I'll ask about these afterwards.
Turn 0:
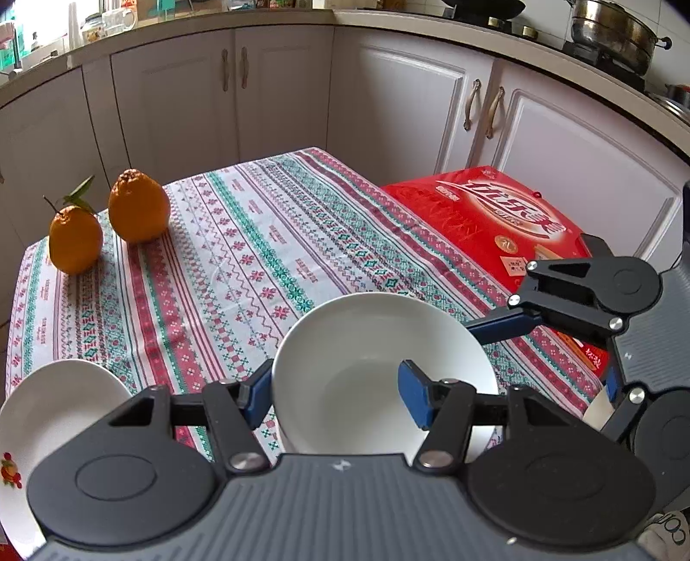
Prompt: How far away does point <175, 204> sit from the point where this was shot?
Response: 40.1 centimetres.

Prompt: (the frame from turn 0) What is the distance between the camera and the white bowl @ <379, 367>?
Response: 18.1 centimetres.

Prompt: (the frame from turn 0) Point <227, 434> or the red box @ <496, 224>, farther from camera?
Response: The red box @ <496, 224>.

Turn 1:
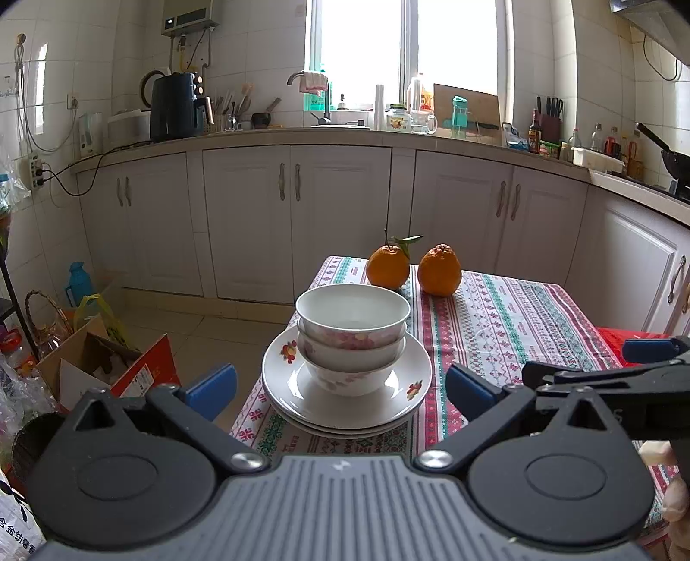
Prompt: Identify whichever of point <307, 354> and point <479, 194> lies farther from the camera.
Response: Point <479, 194>.

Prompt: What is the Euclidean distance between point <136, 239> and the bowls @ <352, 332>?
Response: 148.9 centimetres.

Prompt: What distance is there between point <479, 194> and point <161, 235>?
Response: 135.6 centimetres.

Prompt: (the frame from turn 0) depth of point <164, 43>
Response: 58.7 centimetres.

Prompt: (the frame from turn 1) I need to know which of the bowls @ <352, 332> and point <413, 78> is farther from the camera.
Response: Point <413, 78>.

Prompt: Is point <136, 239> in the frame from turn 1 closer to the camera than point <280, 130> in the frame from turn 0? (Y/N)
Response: N.

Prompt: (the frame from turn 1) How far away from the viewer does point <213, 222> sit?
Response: 124.6 centimetres.

